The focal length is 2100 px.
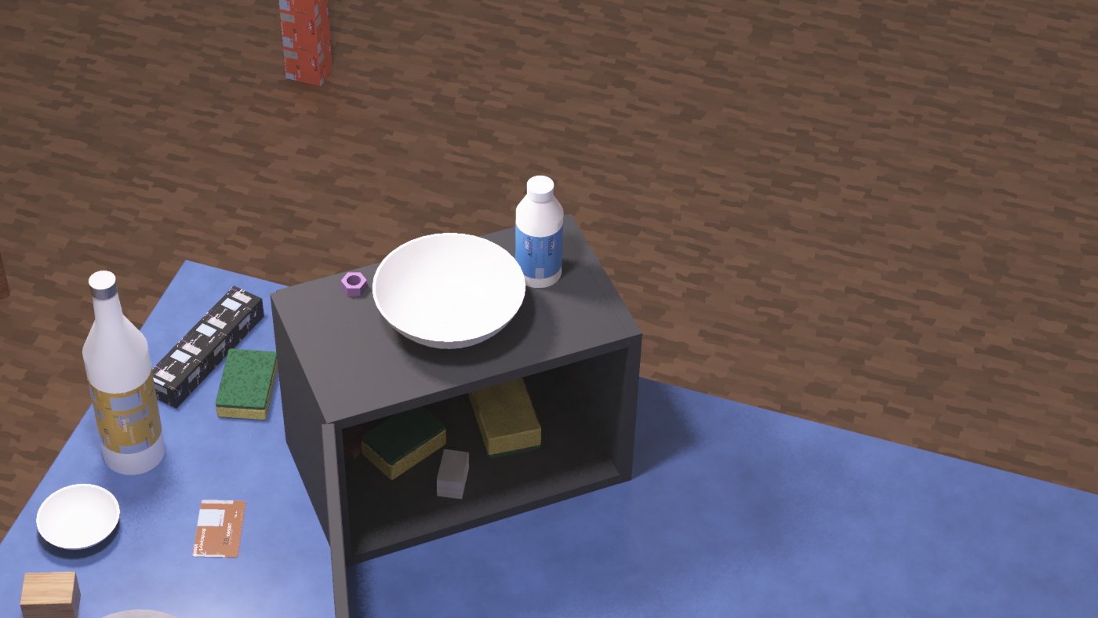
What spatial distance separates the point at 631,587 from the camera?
8.125ft

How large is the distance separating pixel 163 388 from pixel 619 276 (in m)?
1.604

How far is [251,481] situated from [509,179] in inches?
71.22

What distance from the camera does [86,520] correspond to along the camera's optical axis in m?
2.525

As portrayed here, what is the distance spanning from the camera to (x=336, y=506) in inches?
87.31

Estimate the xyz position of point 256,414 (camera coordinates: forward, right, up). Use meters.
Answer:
(2.638, -0.367, -0.132)

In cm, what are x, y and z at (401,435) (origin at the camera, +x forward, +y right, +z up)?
(256.6, -18.0, -15.5)

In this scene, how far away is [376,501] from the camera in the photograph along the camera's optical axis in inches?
99.91

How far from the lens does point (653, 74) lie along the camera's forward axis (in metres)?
4.542

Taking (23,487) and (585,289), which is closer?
(585,289)

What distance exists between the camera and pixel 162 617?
7.910 feet

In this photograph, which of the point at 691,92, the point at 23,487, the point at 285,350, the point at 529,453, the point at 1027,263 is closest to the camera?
the point at 285,350

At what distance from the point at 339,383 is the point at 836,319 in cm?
187.4

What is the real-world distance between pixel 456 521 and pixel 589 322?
0.305m

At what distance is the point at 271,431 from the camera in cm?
263.3

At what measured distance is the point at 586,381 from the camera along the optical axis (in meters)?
2.603

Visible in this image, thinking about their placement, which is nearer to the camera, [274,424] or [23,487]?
[274,424]
